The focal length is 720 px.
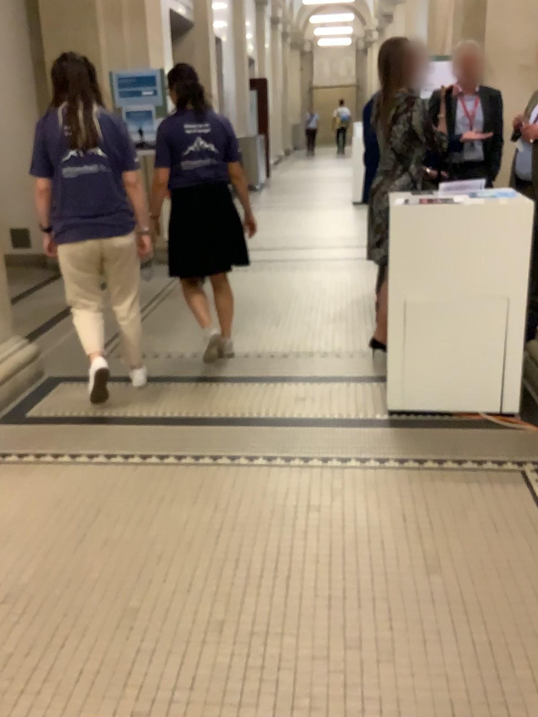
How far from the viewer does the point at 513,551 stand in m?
2.37

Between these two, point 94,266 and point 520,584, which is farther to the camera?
point 94,266

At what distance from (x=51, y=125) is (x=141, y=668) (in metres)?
2.51

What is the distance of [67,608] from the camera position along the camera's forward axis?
217 cm

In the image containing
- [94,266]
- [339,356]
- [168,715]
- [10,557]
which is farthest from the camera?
[339,356]

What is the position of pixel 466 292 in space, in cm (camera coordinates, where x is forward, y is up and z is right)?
(327, 30, 90)

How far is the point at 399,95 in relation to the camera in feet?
12.7

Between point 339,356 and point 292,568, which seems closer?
point 292,568

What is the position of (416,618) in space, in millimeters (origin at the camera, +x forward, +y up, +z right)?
(2073, -745, 423)

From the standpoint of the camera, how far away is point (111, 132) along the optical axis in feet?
11.4

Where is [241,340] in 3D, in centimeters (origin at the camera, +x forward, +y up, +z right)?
(461, 12, -17)

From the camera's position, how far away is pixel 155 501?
2.77 metres

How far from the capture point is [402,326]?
3364 mm

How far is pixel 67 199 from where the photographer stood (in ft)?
11.2

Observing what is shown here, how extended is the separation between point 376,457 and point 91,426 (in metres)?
1.36

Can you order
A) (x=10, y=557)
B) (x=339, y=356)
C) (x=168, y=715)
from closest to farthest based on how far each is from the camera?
(x=168, y=715) → (x=10, y=557) → (x=339, y=356)

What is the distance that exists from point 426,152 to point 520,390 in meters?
1.42

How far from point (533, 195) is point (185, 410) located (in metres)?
2.62

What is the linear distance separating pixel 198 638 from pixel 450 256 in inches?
78.9

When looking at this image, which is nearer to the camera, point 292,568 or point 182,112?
point 292,568

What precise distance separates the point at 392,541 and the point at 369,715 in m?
0.76

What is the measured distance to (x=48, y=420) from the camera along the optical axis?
11.5 feet

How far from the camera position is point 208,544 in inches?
96.7
